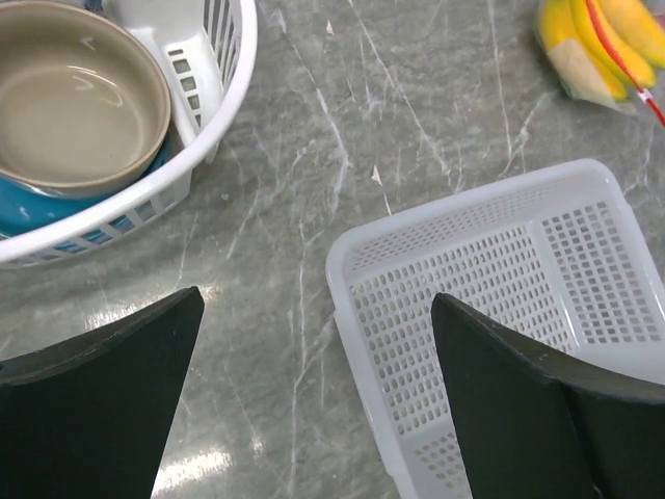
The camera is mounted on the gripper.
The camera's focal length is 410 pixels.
From the look of it, the spot at pixel (261, 131) is 45.7 centimetres from the camera.
In this image, the depth of the spot at pixel (341, 151) is roughly 47.8 centimetres.
In the real scene, the spot at pixel (341, 151) and the spot at pixel (479, 445) are separated by 41.2 centimetres, point to point.
Along the camera's viewing axis, the spot at pixel (510, 476) is 8.5 centimetres out.
The camera sees the spot at pixel (87, 37) at a depth of 31.9 centimetres.
Comparing the spot at pixel (479, 445) and the spot at pixel (459, 63), the smaller distance from the camera belongs to the spot at pixel (479, 445).
